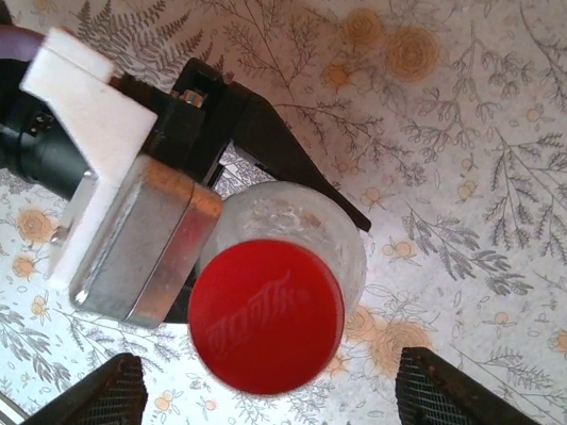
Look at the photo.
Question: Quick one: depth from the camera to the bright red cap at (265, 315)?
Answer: roughly 7.9 cm

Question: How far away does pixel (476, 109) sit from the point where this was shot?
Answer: roughly 30.7 cm

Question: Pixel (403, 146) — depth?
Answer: roughly 31.3 cm

